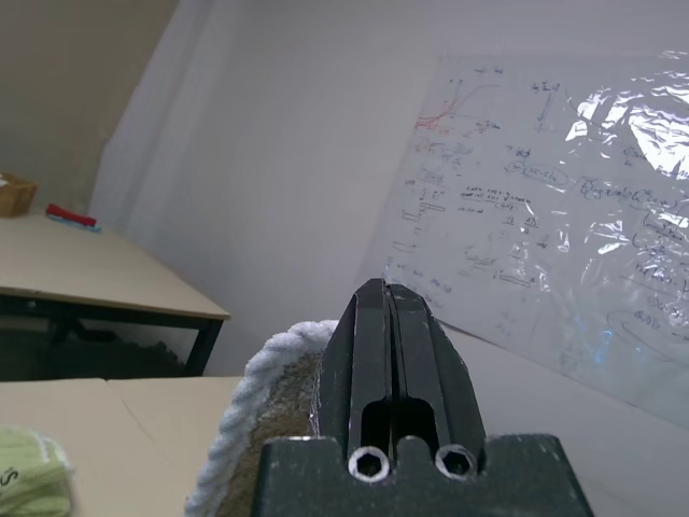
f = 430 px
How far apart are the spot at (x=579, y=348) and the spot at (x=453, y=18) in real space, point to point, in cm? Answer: 123.9
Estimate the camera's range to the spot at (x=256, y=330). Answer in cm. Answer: 183.4
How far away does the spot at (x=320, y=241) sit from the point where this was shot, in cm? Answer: 171.5
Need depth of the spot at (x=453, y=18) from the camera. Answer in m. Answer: 1.568
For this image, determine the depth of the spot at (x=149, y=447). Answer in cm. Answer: 61.0
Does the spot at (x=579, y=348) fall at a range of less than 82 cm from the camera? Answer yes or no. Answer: no
